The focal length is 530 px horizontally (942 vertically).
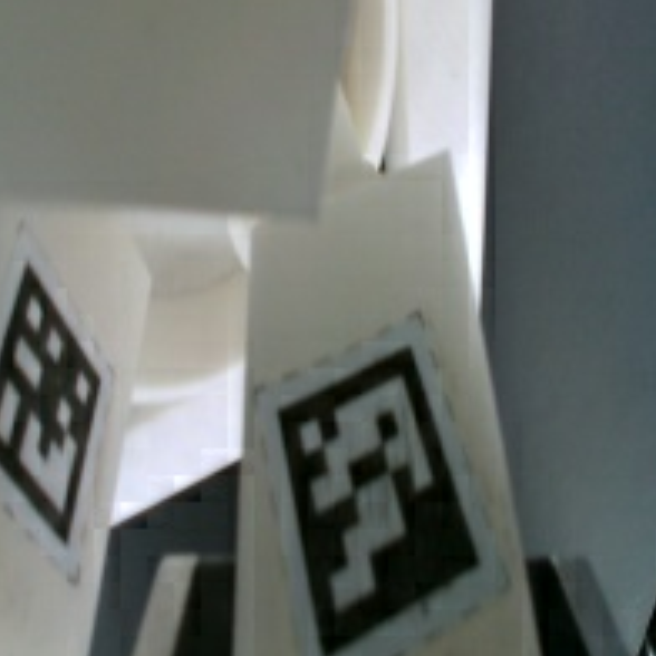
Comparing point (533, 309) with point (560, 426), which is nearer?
point (533, 309)

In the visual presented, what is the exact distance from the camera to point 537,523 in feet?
0.922

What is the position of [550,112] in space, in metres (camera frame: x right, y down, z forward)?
(0.072, -0.039, 0.170)

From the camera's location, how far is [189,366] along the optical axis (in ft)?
0.471

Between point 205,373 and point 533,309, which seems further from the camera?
point 533,309

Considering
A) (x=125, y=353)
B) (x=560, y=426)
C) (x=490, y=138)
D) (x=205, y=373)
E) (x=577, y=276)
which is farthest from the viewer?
(x=560, y=426)

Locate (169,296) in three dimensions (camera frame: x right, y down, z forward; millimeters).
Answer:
(-45, -5, 150)

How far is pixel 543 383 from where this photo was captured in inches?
9.09

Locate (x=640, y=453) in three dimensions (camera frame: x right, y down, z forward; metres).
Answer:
(0.164, 0.037, 0.275)

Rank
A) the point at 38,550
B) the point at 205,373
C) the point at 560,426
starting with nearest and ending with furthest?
1. the point at 38,550
2. the point at 205,373
3. the point at 560,426

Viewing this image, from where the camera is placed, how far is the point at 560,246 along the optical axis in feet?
0.645

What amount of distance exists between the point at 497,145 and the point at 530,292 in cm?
4.8

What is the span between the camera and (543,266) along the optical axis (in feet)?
0.655

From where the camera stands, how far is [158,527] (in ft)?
0.698

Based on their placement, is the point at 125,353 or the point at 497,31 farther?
the point at 497,31

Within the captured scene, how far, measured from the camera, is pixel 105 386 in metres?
0.106

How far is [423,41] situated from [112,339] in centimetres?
7.5

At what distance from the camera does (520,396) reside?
0.231 m

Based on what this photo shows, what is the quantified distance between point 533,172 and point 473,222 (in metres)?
0.051

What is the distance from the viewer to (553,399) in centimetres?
23.7

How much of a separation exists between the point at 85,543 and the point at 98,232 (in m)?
0.036

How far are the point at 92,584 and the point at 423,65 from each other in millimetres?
89
